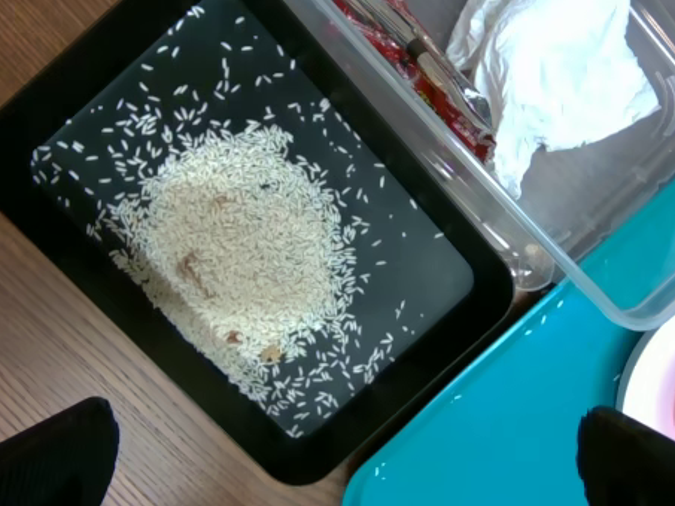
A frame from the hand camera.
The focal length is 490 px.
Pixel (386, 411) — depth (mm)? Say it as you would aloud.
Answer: Three hundred thirteen millimetres.
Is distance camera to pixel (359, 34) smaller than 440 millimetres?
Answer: Yep.
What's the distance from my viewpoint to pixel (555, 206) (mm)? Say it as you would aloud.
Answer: Three hundred eighteen millimetres.
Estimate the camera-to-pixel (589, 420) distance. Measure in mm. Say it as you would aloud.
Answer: Ninety-two millimetres.
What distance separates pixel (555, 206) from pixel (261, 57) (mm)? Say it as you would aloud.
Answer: Two hundred twelve millimetres.
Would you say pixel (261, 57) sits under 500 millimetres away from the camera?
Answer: Yep.
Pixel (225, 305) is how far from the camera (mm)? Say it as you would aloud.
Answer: Three hundred twelve millimetres.
